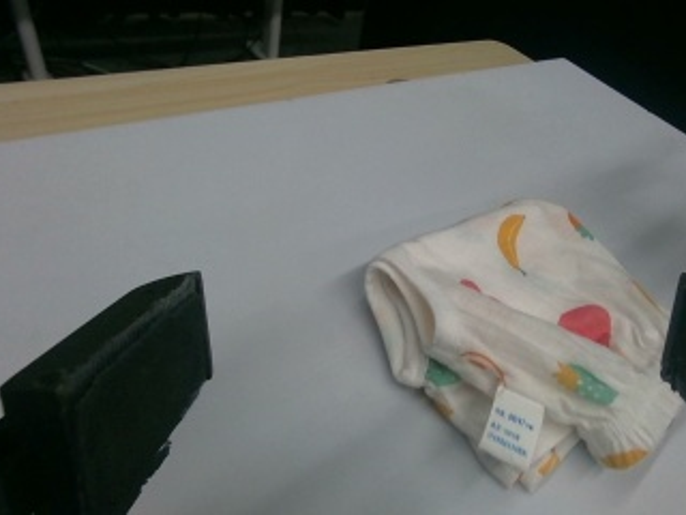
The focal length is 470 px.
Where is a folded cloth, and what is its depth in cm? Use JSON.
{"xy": [519, 331], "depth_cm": 20.3}
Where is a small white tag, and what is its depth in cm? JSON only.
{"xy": [509, 425], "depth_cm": 18.0}
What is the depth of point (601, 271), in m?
0.274
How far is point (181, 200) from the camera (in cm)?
25.1
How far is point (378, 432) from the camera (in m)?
0.188
